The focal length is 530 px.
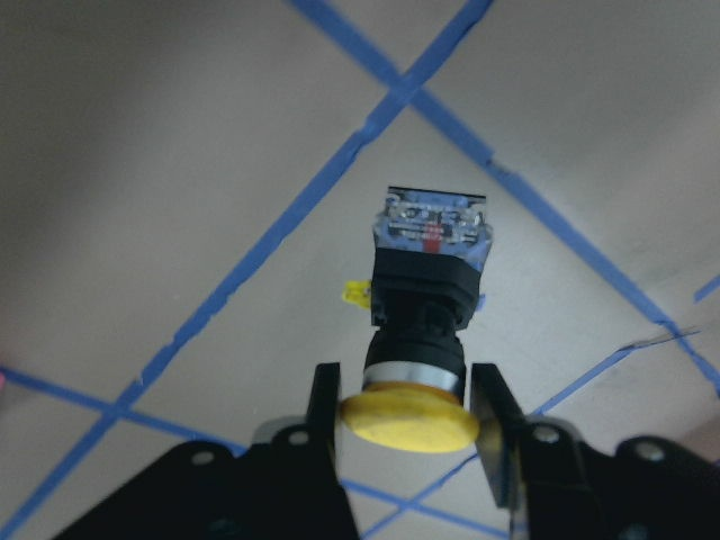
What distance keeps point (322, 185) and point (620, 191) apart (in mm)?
158

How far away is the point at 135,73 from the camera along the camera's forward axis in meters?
0.20

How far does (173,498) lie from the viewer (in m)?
0.09

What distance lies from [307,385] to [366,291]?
156mm

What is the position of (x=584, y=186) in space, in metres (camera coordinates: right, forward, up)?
(0.111, 0.270, 0.042)

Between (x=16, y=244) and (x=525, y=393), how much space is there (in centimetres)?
31.2

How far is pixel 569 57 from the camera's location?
0.751ft

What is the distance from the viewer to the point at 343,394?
1.077 feet

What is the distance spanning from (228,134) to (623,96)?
181 mm

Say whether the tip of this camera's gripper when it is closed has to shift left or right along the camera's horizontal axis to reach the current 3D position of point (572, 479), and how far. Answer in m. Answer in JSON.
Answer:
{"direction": "right", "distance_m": 0.025}

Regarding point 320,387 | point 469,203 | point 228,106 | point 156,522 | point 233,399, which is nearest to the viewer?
point 156,522

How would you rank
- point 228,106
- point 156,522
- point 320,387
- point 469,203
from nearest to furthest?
point 156,522 < point 320,387 < point 469,203 < point 228,106

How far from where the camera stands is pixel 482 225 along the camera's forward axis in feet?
0.57

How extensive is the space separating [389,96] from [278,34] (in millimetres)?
52

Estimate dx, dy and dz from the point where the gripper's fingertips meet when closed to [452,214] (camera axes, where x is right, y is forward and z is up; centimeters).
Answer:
(1.7, 1.7, 5.7)

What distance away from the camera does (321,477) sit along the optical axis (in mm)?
95

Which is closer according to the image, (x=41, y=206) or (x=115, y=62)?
(x=115, y=62)

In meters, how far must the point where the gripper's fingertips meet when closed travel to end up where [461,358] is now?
0.02

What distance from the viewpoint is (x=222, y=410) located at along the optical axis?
0.32 meters

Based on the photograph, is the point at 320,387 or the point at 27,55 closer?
the point at 320,387

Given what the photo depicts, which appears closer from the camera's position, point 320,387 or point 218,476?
point 218,476

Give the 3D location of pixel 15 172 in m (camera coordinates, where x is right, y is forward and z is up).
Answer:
(-0.144, 0.212, 0.039)

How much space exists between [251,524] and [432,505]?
0.37 metres

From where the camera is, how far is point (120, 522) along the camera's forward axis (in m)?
0.09

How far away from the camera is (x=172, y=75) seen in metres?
0.20

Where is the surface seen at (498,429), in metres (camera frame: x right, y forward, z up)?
(0.030, 0.120, -0.037)

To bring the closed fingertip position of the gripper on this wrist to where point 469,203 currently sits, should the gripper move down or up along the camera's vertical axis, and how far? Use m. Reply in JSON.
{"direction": "up", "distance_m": 0.061}
